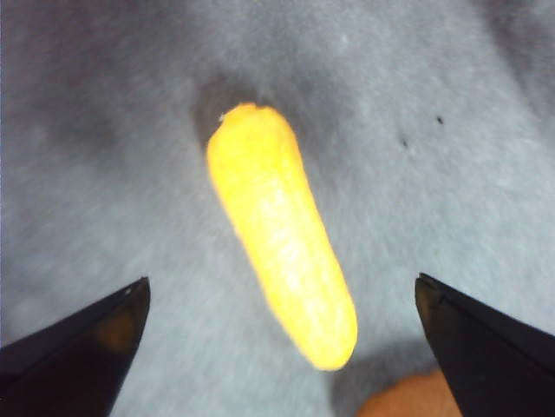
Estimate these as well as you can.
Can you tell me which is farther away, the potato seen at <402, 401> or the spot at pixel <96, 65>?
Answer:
the potato seen at <402, 401>
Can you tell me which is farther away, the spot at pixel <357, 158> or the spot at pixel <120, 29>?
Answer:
the spot at pixel <357, 158>
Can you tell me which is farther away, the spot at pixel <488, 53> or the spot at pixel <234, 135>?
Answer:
the spot at pixel <488, 53>
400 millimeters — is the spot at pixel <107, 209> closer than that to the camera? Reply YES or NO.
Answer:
YES
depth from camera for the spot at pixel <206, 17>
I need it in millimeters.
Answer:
196 millimeters
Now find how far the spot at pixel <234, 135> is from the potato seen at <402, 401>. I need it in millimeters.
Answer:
177 millimeters
